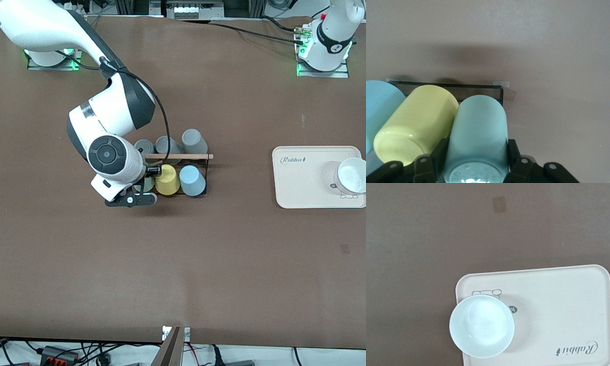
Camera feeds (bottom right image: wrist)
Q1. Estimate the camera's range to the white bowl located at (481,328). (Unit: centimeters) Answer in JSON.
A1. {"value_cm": 57.4}

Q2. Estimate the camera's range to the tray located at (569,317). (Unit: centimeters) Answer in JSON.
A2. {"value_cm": 58.6}

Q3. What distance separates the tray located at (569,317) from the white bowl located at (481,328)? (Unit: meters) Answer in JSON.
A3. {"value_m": 0.178}

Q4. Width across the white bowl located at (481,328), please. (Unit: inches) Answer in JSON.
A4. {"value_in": 4.7}

